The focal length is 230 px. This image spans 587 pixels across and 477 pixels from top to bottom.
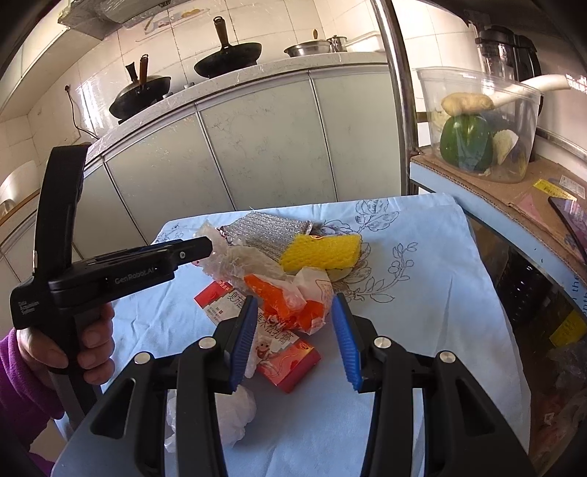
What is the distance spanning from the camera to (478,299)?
141mm

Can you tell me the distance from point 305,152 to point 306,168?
0.061 meters

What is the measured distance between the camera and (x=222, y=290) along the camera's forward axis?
0.710 feet

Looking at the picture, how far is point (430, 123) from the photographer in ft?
0.973

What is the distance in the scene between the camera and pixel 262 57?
93.6 cm

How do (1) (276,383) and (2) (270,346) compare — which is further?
(2) (270,346)

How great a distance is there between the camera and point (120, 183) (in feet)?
2.022

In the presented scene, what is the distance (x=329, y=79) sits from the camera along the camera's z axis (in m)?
0.633

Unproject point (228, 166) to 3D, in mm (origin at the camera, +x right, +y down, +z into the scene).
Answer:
(-223, -260, 720)

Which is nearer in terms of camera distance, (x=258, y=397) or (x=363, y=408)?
(x=363, y=408)

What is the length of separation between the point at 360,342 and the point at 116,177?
886 mm

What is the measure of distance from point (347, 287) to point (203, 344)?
0.540 feet

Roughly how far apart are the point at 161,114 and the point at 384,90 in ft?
2.678

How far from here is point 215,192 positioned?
0.756 metres

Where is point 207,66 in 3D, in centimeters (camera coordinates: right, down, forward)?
(-35.5, -71.9, 66.6)

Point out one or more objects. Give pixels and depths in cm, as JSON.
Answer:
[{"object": "box", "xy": [286, 356], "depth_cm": 14.8}, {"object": "orange bag", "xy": [289, 300], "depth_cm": 15.0}]

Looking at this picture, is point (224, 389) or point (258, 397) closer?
point (224, 389)

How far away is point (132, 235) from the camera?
0.730 meters
